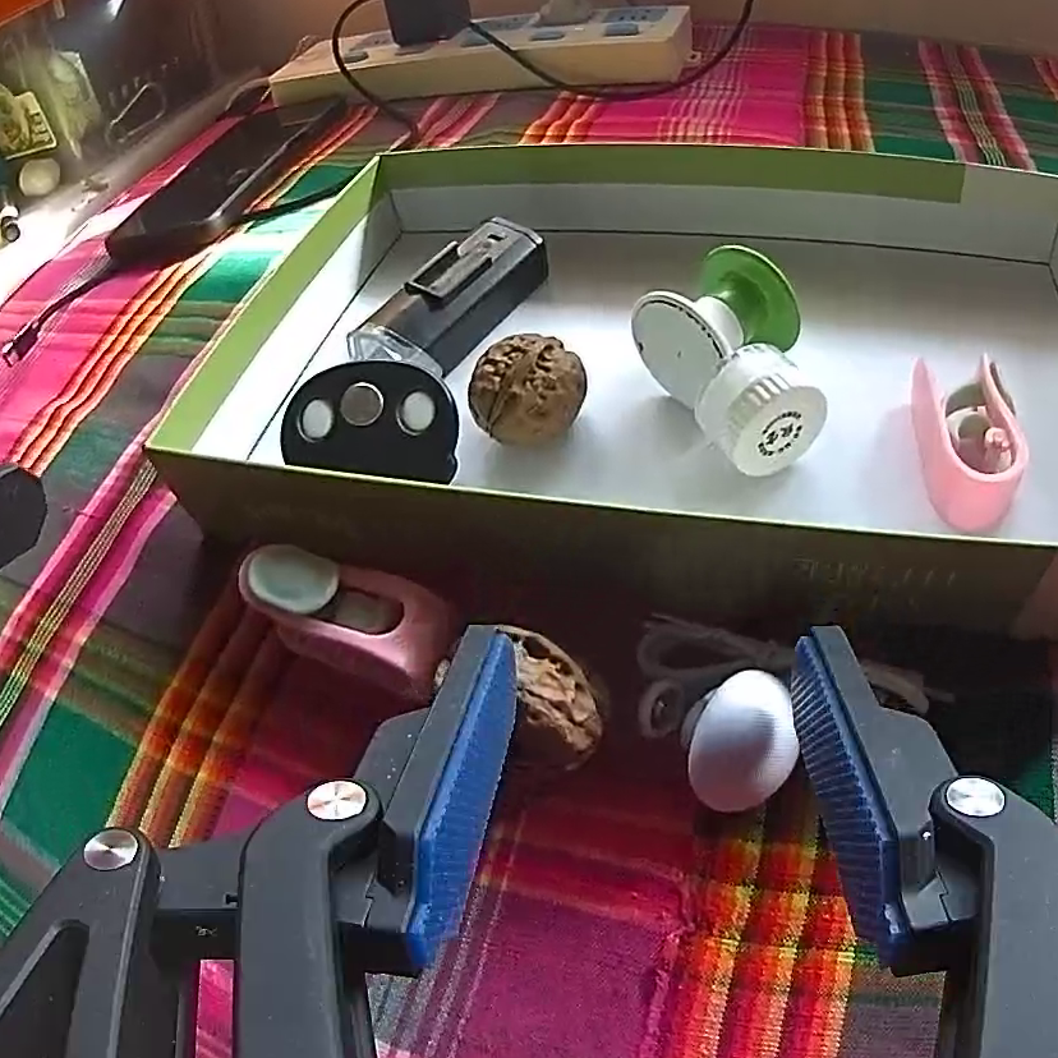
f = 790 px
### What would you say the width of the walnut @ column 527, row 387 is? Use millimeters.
approx. 29 millimeters

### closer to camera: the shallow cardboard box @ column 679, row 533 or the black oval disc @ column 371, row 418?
the shallow cardboard box

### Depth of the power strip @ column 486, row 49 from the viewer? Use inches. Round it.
approx. 15 inches

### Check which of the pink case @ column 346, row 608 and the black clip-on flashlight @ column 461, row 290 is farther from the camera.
the black clip-on flashlight

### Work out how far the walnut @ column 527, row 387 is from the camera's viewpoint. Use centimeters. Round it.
approx. 19 centimeters

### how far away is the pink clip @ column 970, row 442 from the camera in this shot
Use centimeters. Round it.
approx. 17 centimeters

